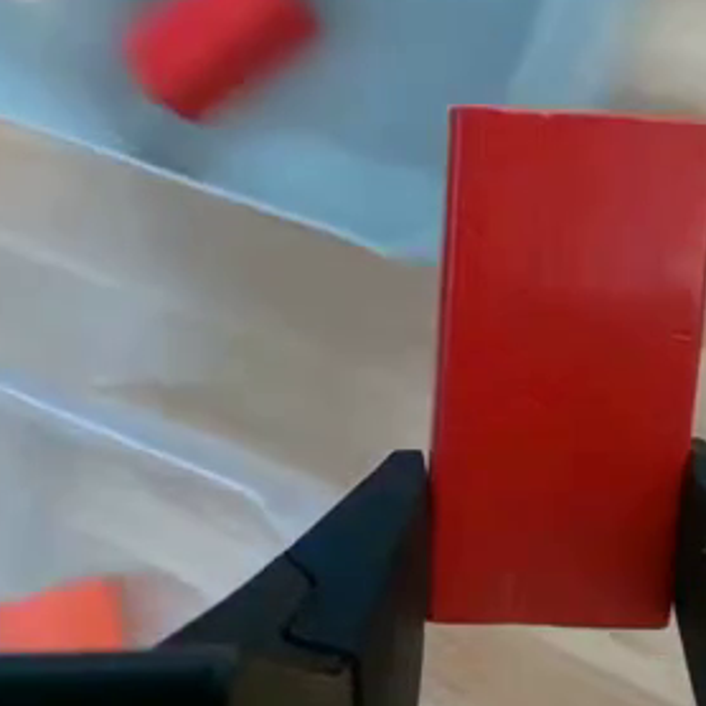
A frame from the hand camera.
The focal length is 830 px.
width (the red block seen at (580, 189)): 29 millimeters
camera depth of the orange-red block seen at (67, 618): 284 millimeters
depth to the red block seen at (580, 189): 93 millimeters
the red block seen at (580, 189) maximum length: 60 millimeters
